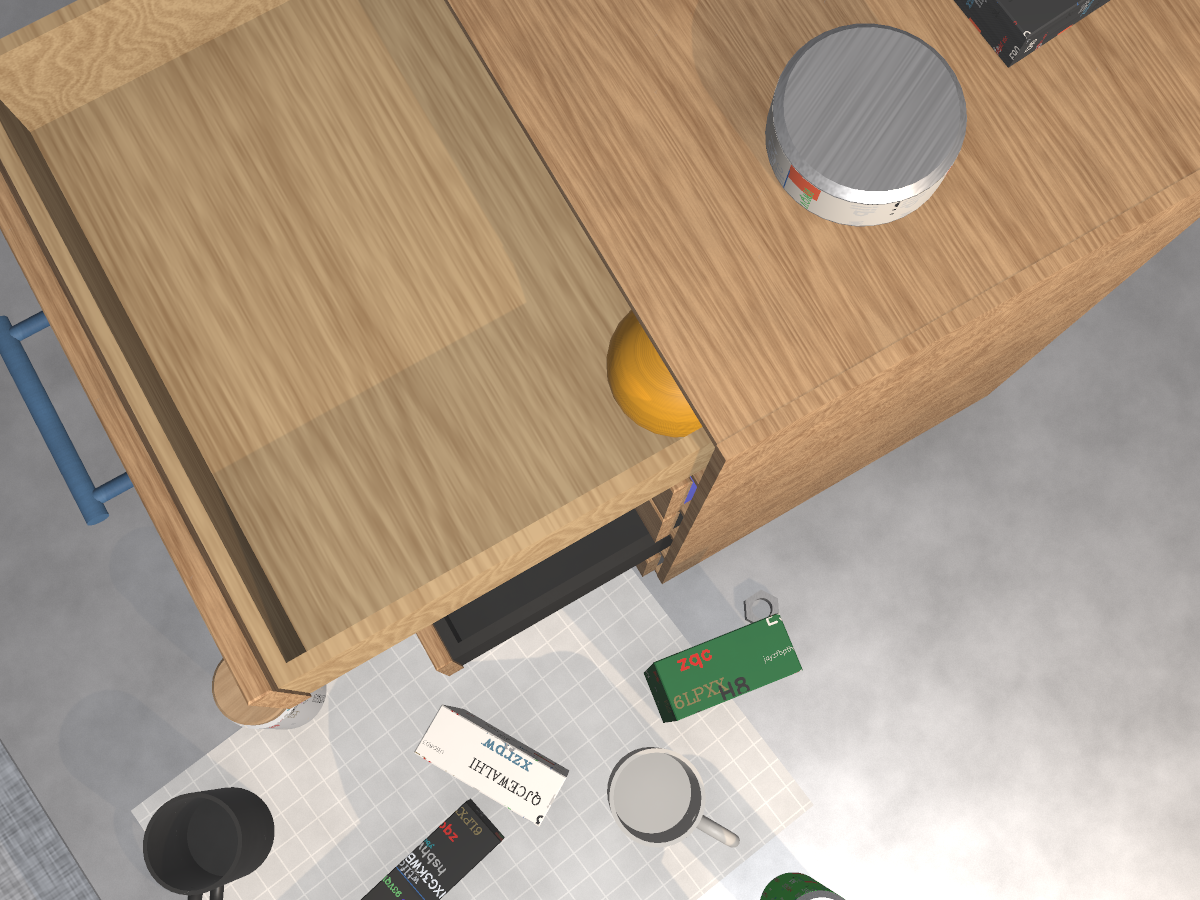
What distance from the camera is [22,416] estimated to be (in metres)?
1.123

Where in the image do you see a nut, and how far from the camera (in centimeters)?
(760, 596), 108.6 centimeters

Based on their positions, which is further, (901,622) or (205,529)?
(901,622)

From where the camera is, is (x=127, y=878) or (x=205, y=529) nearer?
(x=205, y=529)

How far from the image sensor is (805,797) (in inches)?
42.06

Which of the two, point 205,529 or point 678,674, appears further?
point 678,674

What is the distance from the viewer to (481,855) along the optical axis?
1015mm

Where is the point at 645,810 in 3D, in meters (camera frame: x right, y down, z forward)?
(0.035, 0.277, 1.061)

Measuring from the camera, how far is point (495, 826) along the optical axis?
1061 mm

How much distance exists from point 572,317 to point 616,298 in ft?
0.082

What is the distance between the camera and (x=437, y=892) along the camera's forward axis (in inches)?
39.73

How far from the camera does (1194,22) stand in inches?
25.51

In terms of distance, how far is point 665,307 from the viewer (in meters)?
0.617

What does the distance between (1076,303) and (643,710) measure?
465 mm

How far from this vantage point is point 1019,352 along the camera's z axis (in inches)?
36.04

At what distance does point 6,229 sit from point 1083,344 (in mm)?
847

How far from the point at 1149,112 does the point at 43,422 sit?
0.537 metres

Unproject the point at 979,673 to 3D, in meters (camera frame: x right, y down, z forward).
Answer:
(0.300, 0.176, 1.090)
